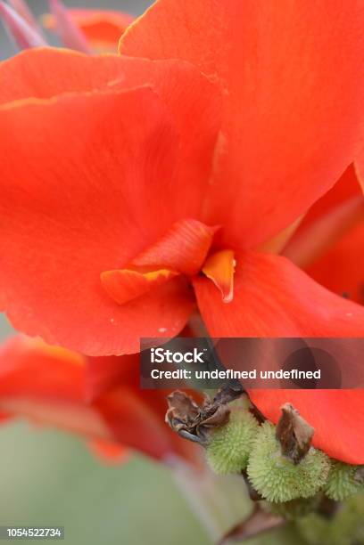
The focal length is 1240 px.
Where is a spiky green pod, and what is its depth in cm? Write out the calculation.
Location: (284, 469)
Endpoints: (250, 455), (323, 485)
Apparent span = √((323 - 250)² + (485 - 455)²) = 79 px
Physical span ≈ 2.1 cm
Depth = focal length · physical span / apparent span = 1240 · 2.1 / 79 = 33.0 cm
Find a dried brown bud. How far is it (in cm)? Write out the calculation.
Location: (200, 415)
Endpoints: (169, 424), (243, 390)
Apparent span = √((243 - 169)² + (424 - 390)²) = 81 px
Physical span ≈ 2.2 cm
Depth = focal length · physical span / apparent span = 1240 · 2.2 / 81 = 33.7 cm
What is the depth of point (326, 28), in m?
0.34
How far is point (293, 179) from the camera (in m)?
0.36
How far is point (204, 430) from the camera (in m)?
0.33
